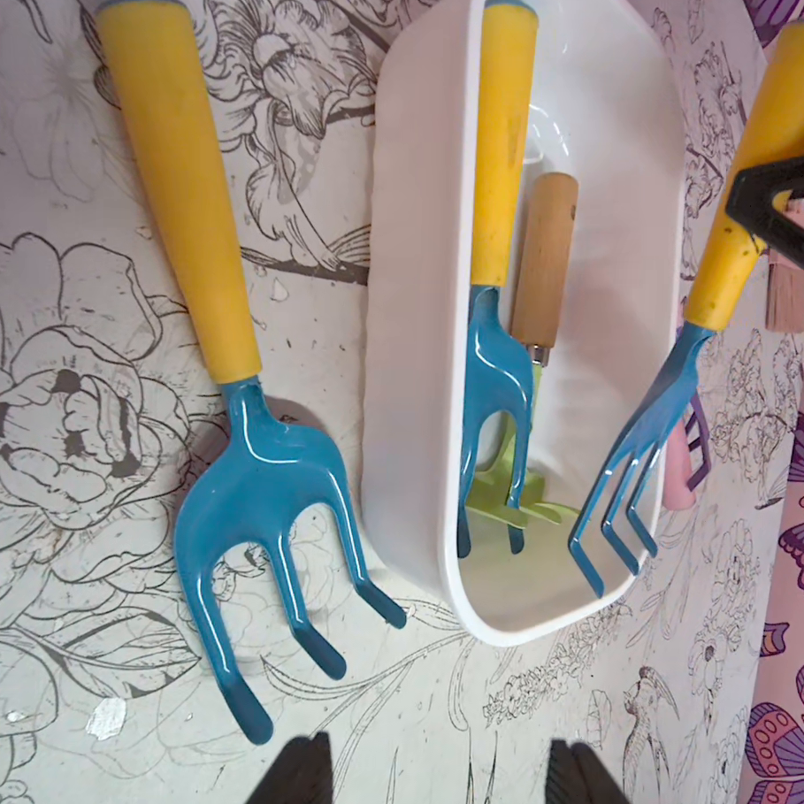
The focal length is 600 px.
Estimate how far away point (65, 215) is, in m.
0.171
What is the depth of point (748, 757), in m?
0.714
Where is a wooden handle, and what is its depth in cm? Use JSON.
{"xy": [551, 216], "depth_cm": 29.4}
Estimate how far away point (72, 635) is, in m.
0.181
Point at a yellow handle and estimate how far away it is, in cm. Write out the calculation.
Location: (149, 50)
Endpoints: (148, 197), (225, 177)
Apparent size = √((225 - 148)² + (197 - 177)²) = 80 px
Real size ≈ 2.3 cm
Distance from the camera = focal length · real size / apparent size = 600 · 2.3 / 80 = 17.2 cm
